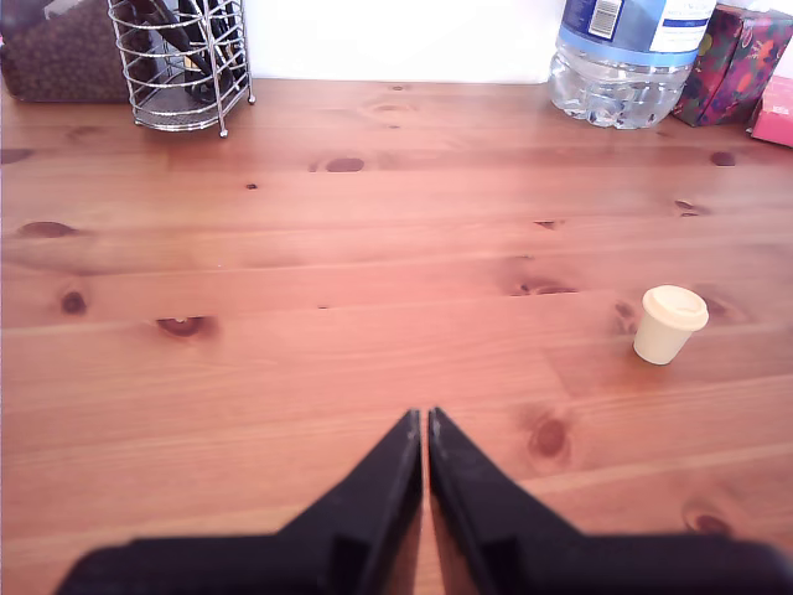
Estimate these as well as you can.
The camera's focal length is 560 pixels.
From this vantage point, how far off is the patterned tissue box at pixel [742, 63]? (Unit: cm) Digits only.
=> 63.0
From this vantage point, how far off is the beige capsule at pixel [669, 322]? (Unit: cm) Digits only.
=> 32.9
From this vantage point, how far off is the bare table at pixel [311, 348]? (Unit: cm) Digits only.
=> 34.1
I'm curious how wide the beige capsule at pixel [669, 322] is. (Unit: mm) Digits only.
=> 49
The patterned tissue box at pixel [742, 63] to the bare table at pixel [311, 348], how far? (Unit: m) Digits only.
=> 0.604
